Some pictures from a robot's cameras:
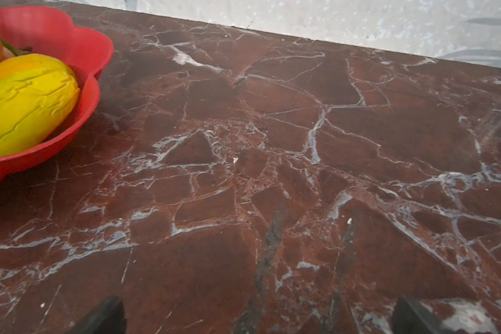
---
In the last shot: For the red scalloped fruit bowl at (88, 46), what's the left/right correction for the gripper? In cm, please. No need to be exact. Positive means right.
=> -15
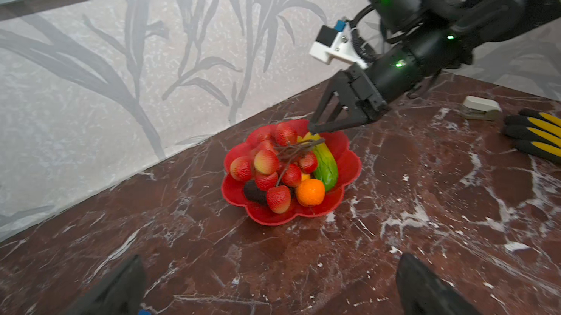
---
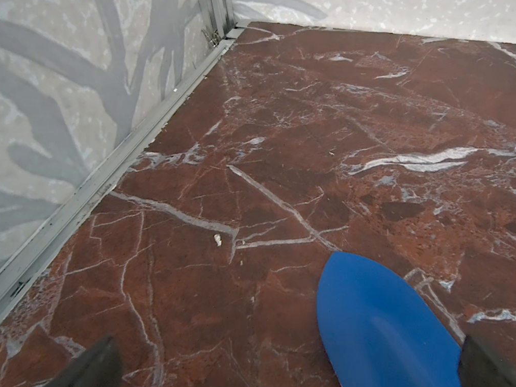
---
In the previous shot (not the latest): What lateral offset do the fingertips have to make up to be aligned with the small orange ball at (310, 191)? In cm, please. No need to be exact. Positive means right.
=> +7
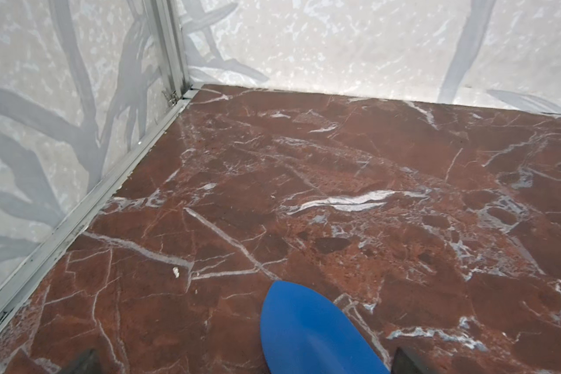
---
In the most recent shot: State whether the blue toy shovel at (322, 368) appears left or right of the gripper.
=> right
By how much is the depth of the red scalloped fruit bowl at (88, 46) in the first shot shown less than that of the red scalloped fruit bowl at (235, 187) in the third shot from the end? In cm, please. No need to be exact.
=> 21
